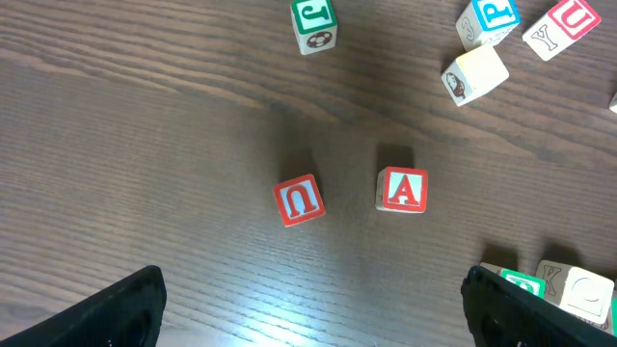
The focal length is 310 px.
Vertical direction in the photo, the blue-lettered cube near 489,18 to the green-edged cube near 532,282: down.
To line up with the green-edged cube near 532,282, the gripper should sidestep right.
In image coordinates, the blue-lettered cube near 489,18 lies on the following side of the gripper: right.
